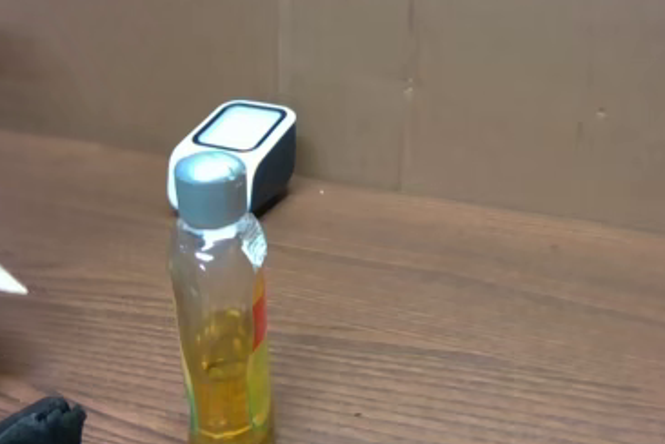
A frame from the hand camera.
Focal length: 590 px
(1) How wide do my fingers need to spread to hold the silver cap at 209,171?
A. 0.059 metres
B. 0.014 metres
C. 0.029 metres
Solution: C
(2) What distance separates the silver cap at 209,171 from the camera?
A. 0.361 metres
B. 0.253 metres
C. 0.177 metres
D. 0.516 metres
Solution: B
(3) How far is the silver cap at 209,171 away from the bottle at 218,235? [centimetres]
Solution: 2.8 centimetres
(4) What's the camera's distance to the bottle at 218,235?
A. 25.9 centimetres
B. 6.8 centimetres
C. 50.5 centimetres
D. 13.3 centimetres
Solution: A
